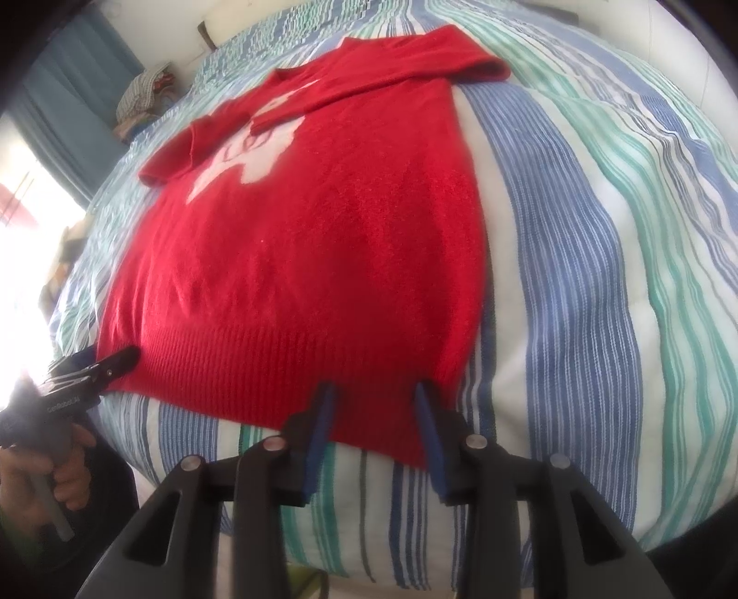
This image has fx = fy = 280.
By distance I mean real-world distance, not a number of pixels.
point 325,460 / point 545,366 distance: 3.7 inches
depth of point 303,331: 4.6 inches
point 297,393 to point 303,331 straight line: 1.0 inches
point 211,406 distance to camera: 4.7 inches
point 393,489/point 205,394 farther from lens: Point 205,394
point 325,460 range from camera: 4.1 inches
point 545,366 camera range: 3.5 inches
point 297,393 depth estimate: 4.4 inches
